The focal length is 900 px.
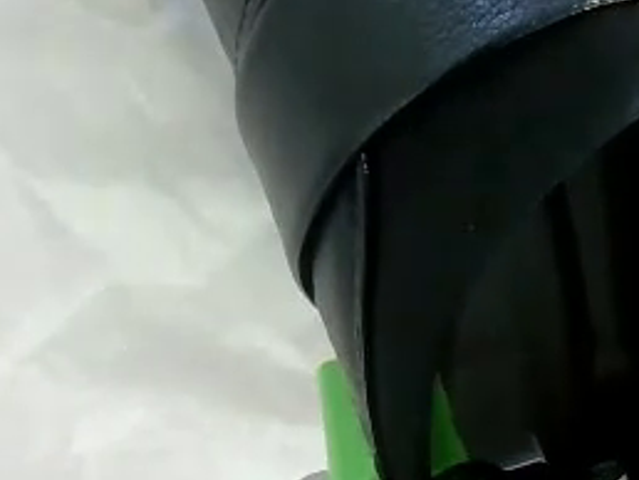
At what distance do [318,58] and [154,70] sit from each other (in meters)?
0.110

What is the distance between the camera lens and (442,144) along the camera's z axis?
0.291 ft

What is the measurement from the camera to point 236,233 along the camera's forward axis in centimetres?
21.1

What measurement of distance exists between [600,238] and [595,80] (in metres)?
0.049

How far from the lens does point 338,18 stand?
0.094 meters

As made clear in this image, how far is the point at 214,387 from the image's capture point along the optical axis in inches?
8.66

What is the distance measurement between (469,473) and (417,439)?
0.017 meters

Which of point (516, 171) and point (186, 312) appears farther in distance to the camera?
point (186, 312)

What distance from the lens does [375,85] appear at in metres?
0.090

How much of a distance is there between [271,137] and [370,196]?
0.71 inches

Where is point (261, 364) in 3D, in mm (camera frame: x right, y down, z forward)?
(-14, 31, 221)

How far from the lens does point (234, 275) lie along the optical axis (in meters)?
0.214

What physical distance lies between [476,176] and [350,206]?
14mm

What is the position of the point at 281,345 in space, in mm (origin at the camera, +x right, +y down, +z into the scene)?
(-9, 26, 222)

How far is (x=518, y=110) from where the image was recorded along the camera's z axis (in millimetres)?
87

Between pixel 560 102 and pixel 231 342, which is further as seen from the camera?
pixel 231 342

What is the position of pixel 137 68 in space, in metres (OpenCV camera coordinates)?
(-0.041, -0.038, 0.196)

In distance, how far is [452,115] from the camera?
0.088m

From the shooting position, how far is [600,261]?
0.131m

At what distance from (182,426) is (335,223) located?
13.6 centimetres

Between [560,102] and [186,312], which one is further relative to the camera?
[186,312]
